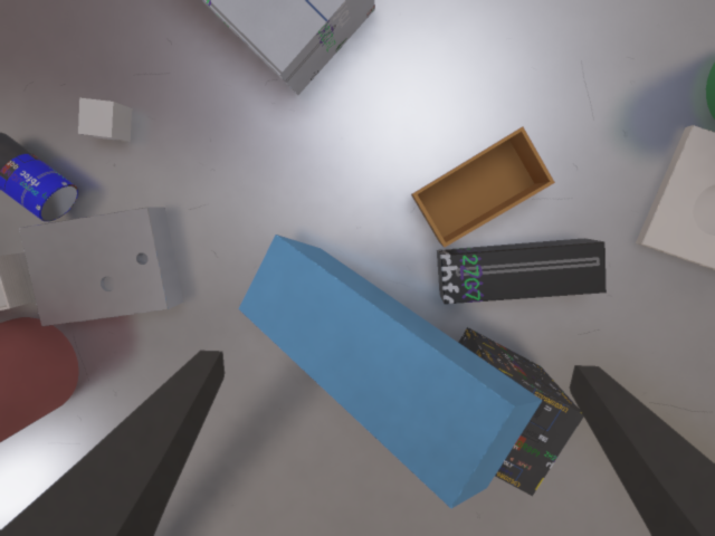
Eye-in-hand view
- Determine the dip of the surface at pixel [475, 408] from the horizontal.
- 35 degrees
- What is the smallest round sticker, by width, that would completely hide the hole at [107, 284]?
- 11 millimeters
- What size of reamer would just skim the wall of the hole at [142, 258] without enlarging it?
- 9 millimeters
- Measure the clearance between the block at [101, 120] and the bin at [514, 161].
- 205 millimeters
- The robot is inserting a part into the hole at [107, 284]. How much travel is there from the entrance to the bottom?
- 4 millimeters
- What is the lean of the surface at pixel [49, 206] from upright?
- 1 degree
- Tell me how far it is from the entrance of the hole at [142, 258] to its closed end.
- 8 millimeters
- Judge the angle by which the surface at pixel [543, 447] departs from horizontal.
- 0 degrees
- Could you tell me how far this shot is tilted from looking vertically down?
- 9 degrees
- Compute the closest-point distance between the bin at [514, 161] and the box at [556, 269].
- 5 millimeters
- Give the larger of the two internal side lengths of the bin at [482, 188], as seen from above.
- 73 millimeters
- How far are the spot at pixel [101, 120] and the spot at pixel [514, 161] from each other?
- 280 millimeters
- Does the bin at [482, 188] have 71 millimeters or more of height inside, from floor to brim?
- no
